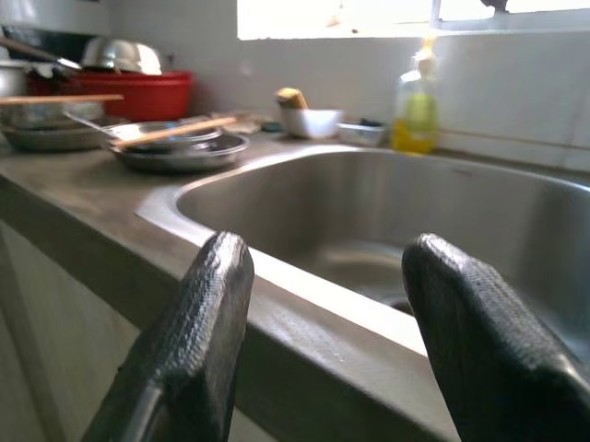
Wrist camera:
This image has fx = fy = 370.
> Report the depth value at the yellow-green soap bottle at pixel [412, 114].
About 621 millimeters
> Report the depth value at the spot at [429, 143].
About 640 millimeters
> Report the depth value at the spot at [333, 255].
About 666 millimeters
> Report the depth value at the spot at [312, 364].
About 172 millimeters
